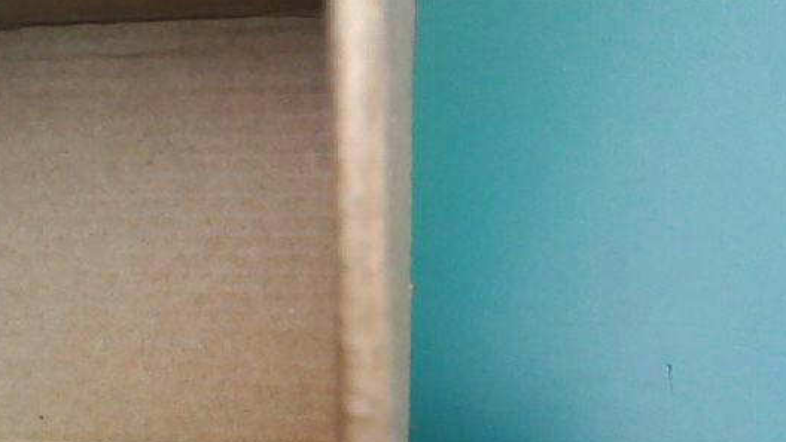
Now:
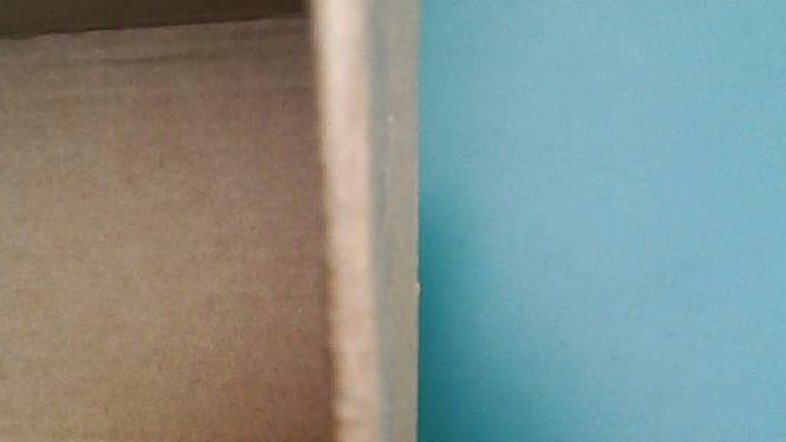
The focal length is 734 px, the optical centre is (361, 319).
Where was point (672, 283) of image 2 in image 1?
[541, 390]
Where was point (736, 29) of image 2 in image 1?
[601, 229]
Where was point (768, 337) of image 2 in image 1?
[600, 432]
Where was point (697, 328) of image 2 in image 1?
[554, 422]
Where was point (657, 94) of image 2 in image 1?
[546, 267]
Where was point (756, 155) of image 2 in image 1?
[605, 311]
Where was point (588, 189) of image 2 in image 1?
[495, 324]
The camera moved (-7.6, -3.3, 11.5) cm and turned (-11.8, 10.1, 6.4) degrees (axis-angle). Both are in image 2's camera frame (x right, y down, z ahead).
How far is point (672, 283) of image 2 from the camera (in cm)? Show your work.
Same point in image 1: (541, 390)
Lens distortion: small
Without the rotation = (541, 390) rotated by (11.8, -10.1, -6.4) degrees = (407, 225)
Shift in x = 407 - 672 = -265 px
Pixels from centre = 407 - 361 = 46 px
Depth = (focal length * move right - pixels from centre * move ahead) / shift = (734 * (-7.6) - 46 * 11.5) / (-265) = (-5578.4 - 529) / (-265) = -6107.4 / (-265) = 23.0 cm
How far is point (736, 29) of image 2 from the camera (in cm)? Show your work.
Same point in image 1: (601, 229)
Lens distortion: small
Without the rotation = (601, 229) rotated by (11.8, -10.1, -6.4) degrees = (452, 56)
Shift in x = 452 - 736 = -284 px
Pixels from centre = 452 - 361 = 91 px
Depth = (focal length * move right - pixels from centre * move ahead) / shift = (734 * (-7.6) - 91 * 11.5) / (-284) = (-5578.4 - 1046.5) / (-284) = -6624.9 / (-284) = 23.3 cm
